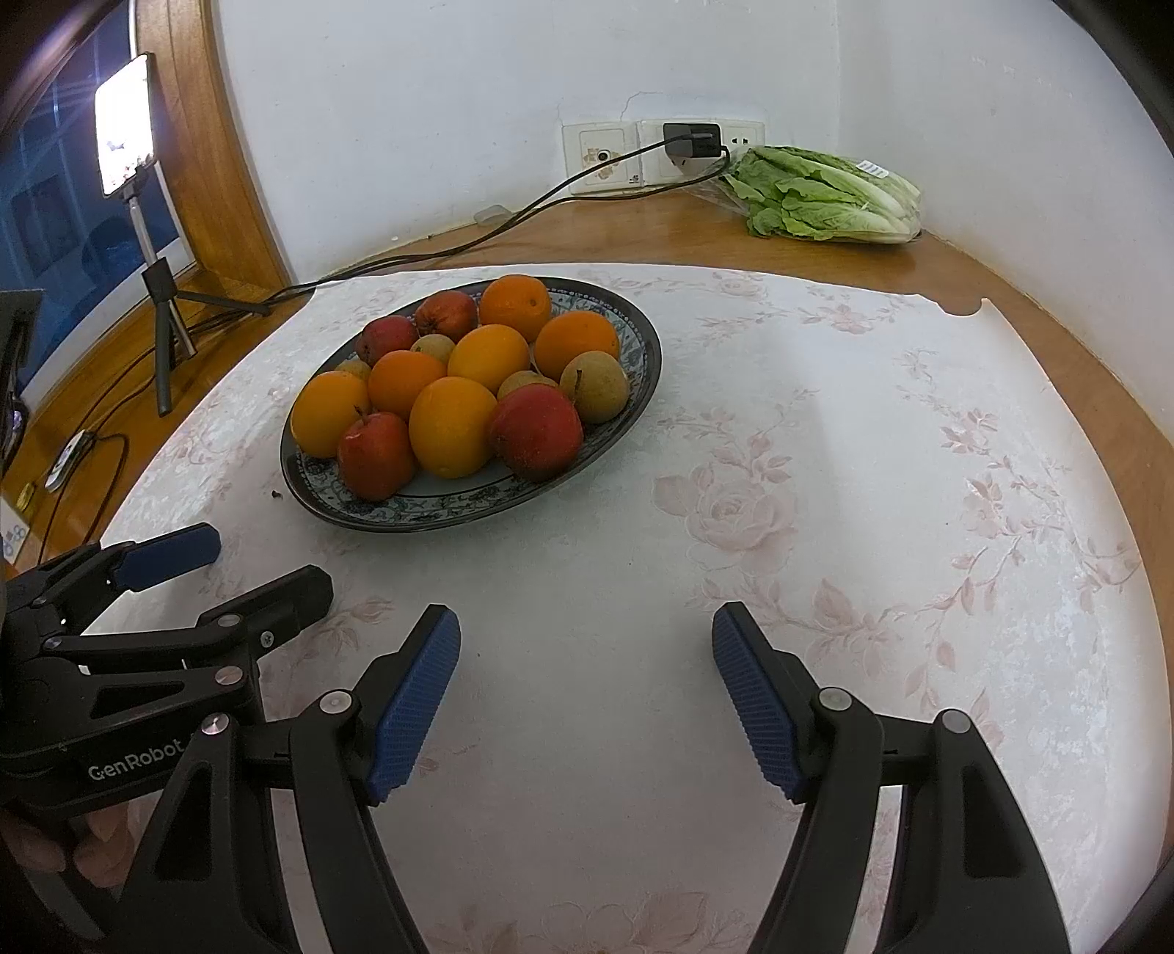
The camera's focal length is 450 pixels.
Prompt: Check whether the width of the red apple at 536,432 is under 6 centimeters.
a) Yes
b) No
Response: a

